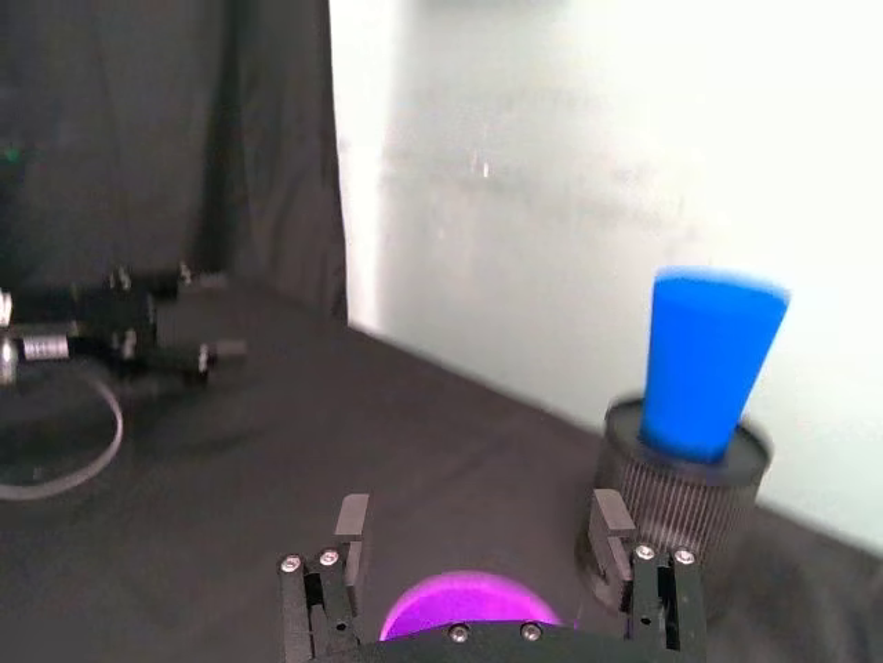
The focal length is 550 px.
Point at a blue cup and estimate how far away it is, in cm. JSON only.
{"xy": [715, 323], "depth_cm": 24.6}
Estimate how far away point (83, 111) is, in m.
0.696
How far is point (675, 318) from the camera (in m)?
0.257
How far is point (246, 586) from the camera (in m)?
0.298
